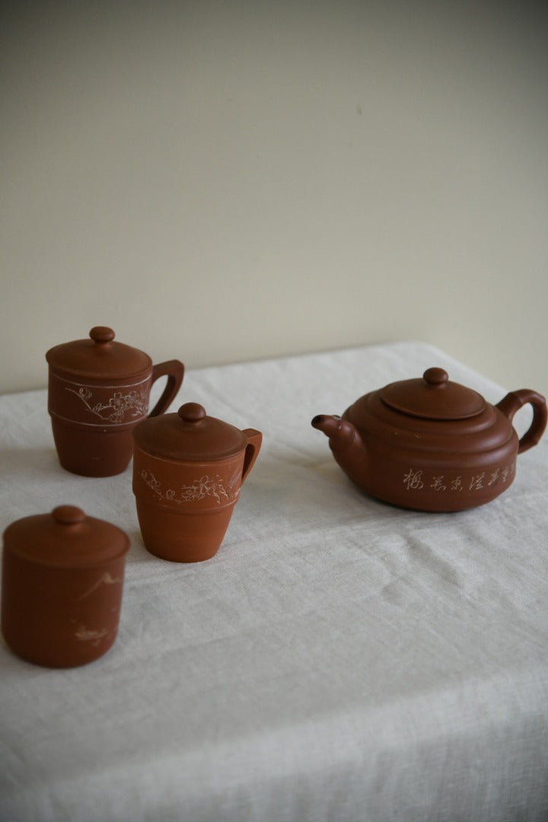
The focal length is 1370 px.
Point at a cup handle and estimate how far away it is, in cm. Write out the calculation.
Location: (171, 383)
Endpoints: (157, 416), (173, 360)
Apparent size = √((173 − 157)² + (416 − 360)²) = 58 px
Actual size ≈ 4.4 cm
Distance from the camera = focal length × actual size / apparent size = 1370 × 4.4 / 58 = 103.9 cm
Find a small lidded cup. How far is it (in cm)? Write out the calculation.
Location: (189, 480)
Endpoints: (173, 561), (204, 409)
Apparent size = √((204 − 173)² + (561 − 409)²) = 155 px
Actual size ≈ 9.9 cm
Distance from the camera = focal length × actual size / apparent size = 1370 × 9.9 / 155 = 87.5 cm
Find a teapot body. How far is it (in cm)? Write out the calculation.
Location: (431, 458)
Endpoints: (332, 450), (514, 464)
Apparent size = √((514 − 332)² + (464 − 450)²) = 183 px
Actual size ≈ 13.1 cm
Distance from the camera = focal length × actual size / apparent size = 1370 × 13.1 / 183 = 98.1 cm
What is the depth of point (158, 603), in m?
0.86
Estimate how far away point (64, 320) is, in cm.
118.9
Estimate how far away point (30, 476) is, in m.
1.00
